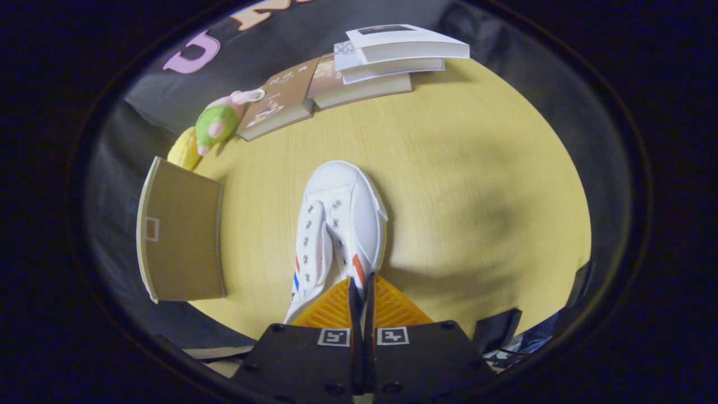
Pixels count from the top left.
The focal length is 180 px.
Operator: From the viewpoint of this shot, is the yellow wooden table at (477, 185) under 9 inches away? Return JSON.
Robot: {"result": true}
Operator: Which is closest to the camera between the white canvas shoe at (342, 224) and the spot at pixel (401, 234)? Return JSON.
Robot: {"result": "white canvas shoe at (342, 224)"}
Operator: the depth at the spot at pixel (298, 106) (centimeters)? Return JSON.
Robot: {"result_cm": 24.7}
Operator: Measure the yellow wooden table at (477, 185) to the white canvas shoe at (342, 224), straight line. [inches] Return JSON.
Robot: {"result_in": 5.9}
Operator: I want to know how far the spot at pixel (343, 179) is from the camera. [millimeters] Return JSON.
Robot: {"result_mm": 175}
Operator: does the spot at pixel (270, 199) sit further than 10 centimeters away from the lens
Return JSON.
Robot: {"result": true}
